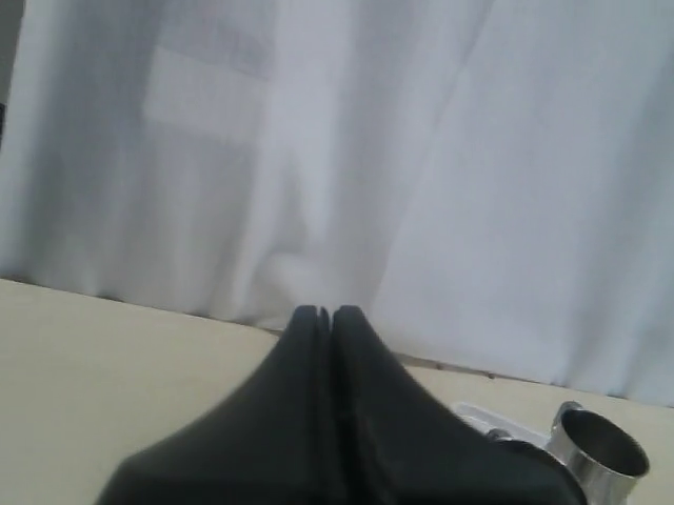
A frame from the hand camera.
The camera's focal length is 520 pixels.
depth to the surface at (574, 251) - 67.3 cm
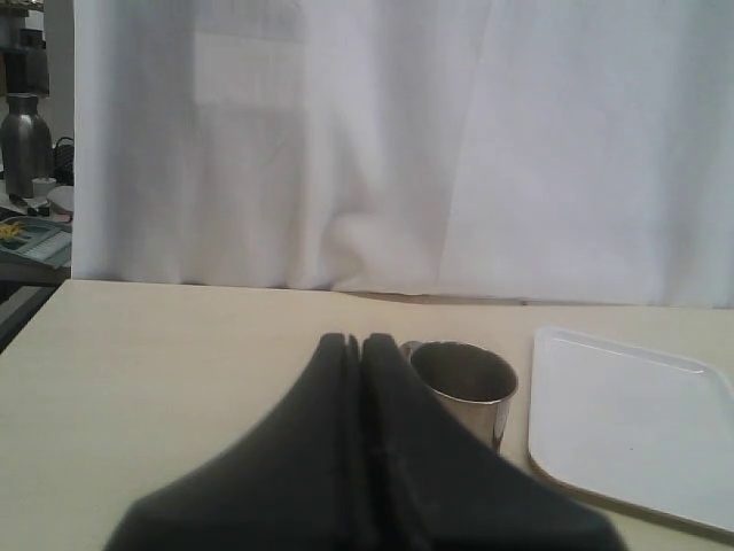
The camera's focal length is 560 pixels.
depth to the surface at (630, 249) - 73.5 cm
